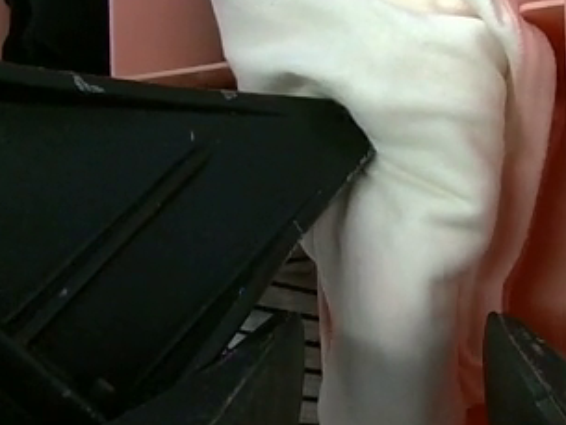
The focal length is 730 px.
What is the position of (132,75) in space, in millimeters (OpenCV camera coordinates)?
(-38, -36, 199)

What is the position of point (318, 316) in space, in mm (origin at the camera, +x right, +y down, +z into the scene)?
(9, 25, 176)

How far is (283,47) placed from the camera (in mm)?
145

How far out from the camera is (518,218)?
0.16 meters

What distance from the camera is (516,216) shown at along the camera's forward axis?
0.516ft

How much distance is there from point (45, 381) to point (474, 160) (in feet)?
0.27

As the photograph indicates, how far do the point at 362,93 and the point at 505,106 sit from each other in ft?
0.10

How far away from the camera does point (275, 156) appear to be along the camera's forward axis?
137 millimetres

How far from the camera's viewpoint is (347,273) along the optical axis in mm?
155

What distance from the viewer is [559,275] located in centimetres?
19.9

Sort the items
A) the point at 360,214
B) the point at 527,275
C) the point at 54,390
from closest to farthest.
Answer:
the point at 54,390, the point at 360,214, the point at 527,275

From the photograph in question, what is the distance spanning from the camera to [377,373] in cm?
15.5

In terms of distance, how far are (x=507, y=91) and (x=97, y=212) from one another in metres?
0.08

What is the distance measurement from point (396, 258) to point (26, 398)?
0.07 metres

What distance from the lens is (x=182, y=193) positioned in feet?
0.42

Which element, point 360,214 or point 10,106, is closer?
point 10,106

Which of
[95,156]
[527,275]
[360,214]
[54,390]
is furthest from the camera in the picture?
[527,275]

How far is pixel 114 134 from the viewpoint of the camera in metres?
0.12

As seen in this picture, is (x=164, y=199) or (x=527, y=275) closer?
(x=164, y=199)

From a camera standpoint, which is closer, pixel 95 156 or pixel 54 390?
pixel 54 390

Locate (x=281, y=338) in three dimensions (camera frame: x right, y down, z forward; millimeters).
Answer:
(0, 22, 128)

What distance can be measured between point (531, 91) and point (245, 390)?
0.08 meters
